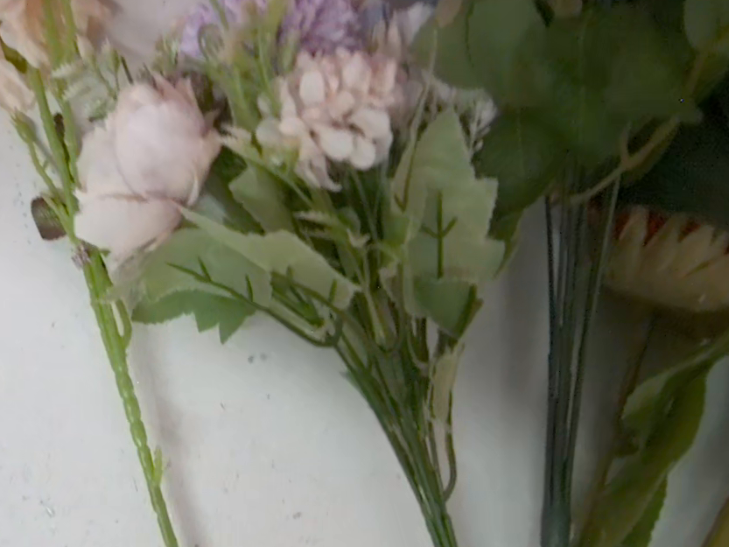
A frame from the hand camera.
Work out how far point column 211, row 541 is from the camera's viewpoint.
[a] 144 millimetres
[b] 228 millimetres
b
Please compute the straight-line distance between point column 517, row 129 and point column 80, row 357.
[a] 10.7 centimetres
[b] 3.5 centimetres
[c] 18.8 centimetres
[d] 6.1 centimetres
c
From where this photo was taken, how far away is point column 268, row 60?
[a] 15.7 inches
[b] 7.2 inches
b
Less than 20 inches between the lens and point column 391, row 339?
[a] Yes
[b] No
a
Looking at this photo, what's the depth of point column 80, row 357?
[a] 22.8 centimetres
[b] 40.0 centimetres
a
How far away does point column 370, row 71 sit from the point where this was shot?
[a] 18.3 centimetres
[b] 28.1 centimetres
a
